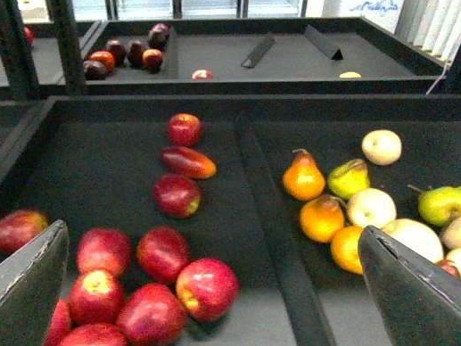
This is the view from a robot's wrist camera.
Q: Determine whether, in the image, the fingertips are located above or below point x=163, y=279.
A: above
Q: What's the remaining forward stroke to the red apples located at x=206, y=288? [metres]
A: 0.25
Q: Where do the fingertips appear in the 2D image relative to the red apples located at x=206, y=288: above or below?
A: above
